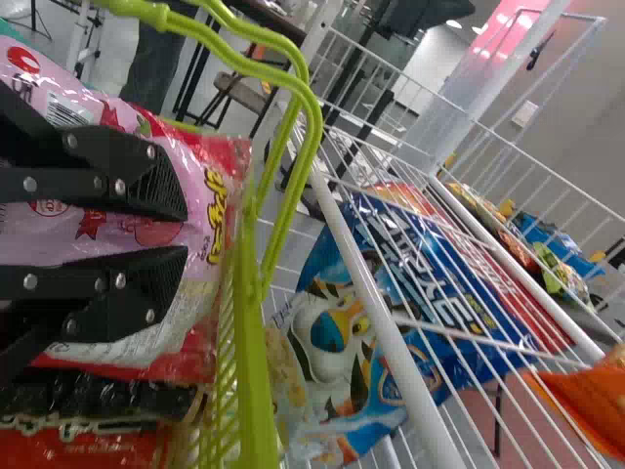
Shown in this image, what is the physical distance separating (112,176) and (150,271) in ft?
0.123

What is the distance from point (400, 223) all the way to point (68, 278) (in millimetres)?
374

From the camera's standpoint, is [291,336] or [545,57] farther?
[545,57]

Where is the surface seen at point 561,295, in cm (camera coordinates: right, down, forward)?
(70.6, 18.4, 110.3)

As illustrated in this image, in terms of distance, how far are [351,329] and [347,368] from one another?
0.133ft

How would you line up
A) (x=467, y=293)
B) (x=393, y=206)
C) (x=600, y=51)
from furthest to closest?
(x=600, y=51), (x=393, y=206), (x=467, y=293)

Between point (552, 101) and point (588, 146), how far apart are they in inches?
10.85

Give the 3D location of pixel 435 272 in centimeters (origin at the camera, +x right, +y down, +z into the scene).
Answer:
(12.2, 4.1, 39.9)

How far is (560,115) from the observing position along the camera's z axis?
1.803 m

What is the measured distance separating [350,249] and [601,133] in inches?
78.78

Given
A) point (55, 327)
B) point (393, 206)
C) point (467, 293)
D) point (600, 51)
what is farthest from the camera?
point (600, 51)

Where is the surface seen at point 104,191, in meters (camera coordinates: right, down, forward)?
(-0.068, -0.013, 0.123)

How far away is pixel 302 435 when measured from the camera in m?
0.408

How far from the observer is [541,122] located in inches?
73.65

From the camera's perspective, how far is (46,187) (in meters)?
0.105

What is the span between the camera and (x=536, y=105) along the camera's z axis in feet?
6.170

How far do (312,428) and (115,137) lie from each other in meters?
0.366

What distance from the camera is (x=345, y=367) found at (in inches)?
15.52

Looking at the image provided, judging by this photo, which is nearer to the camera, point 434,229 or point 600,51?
point 434,229

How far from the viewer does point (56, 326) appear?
111 millimetres

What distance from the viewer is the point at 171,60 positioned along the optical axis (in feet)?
4.863

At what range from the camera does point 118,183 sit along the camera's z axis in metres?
0.128

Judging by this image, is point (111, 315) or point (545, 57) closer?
point (111, 315)
